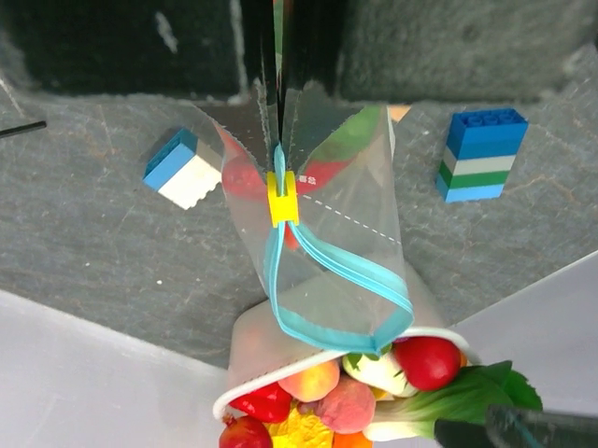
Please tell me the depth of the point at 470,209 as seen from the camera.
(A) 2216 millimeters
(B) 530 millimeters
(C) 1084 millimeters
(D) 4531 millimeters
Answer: B
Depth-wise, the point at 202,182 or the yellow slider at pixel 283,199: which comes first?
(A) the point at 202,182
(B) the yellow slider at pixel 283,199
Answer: B
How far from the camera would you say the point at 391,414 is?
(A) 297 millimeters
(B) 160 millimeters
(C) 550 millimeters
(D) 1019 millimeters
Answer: C
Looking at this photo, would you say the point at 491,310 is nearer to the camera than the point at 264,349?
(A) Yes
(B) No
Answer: B
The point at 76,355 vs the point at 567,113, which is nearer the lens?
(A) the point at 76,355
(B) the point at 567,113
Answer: B
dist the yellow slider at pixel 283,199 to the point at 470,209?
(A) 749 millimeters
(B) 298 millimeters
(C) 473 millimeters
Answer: C
